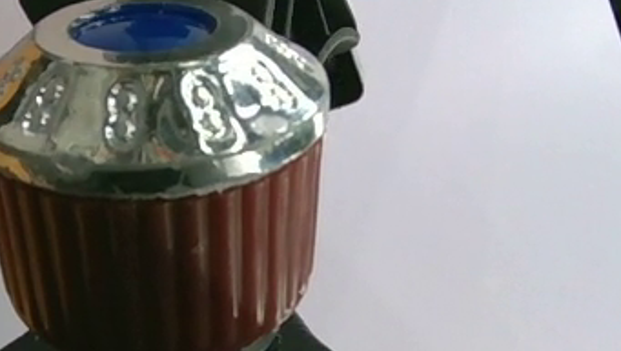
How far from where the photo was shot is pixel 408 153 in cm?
91.8

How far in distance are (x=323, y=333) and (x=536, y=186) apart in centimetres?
30.2

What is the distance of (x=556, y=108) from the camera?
96.3 centimetres

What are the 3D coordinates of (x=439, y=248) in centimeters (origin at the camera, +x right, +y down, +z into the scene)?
(14.1, 8.2, 90.1)

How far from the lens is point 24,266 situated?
0.257 feet

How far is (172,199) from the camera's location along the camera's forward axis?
2.79 inches

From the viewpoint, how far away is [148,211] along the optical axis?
0.233 feet

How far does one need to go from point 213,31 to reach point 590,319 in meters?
0.908

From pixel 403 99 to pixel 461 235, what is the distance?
17.0 centimetres

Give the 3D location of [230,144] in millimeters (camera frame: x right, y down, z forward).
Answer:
(-8, -3, 73)

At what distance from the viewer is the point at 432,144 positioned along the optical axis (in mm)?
925

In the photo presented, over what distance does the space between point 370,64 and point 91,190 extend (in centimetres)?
87.6

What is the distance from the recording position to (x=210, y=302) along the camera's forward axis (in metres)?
0.079

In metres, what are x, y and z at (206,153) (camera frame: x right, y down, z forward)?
(-0.010, -0.002, 0.072)

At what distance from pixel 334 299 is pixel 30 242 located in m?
0.804

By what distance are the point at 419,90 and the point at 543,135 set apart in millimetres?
154

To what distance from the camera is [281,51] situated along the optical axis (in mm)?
86

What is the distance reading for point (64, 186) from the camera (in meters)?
0.070
